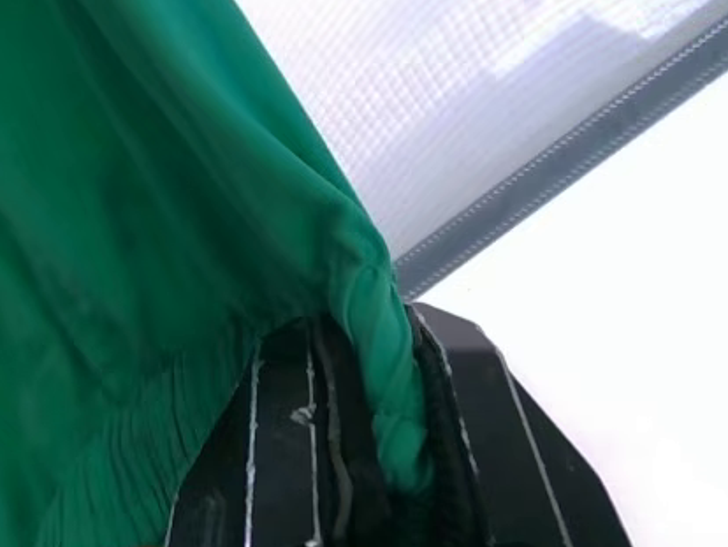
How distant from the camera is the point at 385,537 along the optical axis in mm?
64

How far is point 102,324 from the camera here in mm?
108

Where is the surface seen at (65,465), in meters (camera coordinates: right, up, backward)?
(-0.051, -0.033, -0.113)

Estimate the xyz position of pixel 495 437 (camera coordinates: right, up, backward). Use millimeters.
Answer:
(13, -16, -68)

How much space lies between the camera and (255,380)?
7.1cm

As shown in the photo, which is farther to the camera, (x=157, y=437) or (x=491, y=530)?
(x=157, y=437)

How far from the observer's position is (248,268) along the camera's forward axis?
9.5 cm

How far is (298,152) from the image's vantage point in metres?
0.081

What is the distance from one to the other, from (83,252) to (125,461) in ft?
0.109

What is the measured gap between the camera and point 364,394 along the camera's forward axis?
7.3 centimetres

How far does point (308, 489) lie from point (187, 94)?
4.6 centimetres

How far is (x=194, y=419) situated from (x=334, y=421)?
3.9cm

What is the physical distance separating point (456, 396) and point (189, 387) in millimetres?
49

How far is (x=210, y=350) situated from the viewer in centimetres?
10.2

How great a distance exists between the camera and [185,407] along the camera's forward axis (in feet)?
0.336

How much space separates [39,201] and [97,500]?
1.87 inches

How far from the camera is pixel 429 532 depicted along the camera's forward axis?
6.9 cm

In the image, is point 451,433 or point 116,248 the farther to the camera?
point 116,248

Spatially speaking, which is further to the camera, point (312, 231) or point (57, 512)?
point (57, 512)

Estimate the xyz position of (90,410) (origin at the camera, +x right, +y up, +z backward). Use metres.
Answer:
(-0.046, -0.023, -0.111)
